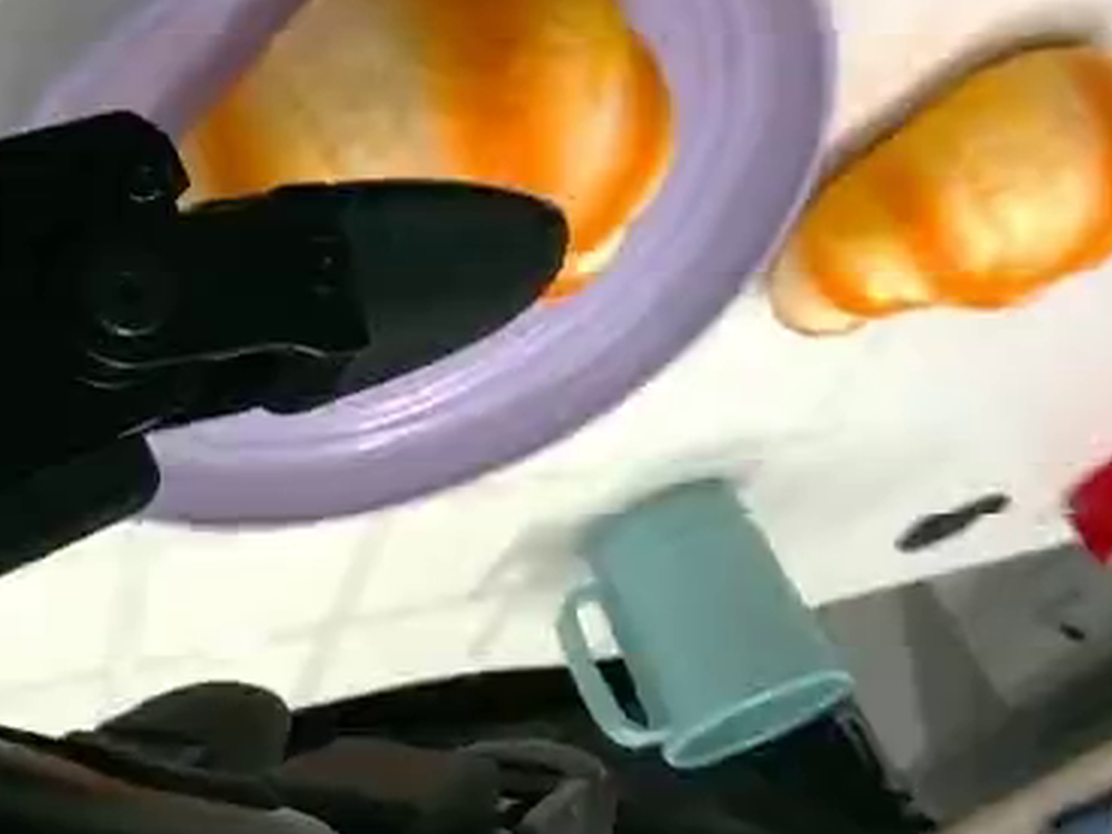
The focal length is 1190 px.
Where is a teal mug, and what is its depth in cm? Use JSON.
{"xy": [702, 630], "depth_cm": 44.2}
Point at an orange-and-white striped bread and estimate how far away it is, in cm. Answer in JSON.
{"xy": [460, 83], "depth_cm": 19.8}
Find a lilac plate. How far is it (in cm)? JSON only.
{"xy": [747, 173], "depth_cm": 28.2}
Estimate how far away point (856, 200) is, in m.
0.311
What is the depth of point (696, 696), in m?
0.433
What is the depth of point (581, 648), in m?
0.460
